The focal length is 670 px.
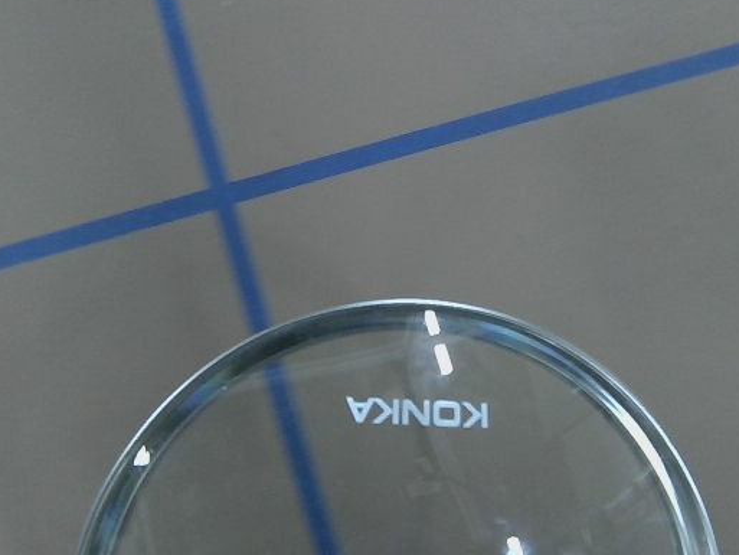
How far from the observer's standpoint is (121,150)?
308 mm

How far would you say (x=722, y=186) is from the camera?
30.0 cm

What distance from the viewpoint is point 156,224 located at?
0.999ft

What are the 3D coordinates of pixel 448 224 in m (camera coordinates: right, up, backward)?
(0.036, 0.024, -0.301)

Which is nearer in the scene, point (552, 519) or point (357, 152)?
point (552, 519)

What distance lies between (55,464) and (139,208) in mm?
119

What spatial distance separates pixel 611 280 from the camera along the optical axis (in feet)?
0.974

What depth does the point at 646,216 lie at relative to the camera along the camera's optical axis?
0.982 feet

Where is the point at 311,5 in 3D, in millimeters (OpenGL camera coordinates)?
(-27, 127, -313)

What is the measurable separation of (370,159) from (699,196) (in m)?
0.149

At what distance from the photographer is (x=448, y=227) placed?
30.1 cm

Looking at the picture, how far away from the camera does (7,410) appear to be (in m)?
0.298

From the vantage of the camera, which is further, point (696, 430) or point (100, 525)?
point (696, 430)

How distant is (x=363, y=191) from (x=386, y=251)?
1.17 inches

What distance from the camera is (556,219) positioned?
0.300 meters

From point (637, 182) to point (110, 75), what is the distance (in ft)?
0.809

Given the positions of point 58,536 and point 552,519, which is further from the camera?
point 58,536

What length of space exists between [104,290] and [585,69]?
0.790 feet

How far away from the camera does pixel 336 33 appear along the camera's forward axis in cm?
31.1

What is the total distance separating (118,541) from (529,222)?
0.206 meters

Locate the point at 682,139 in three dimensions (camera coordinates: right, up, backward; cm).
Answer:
(14.2, 6.3, -30.3)
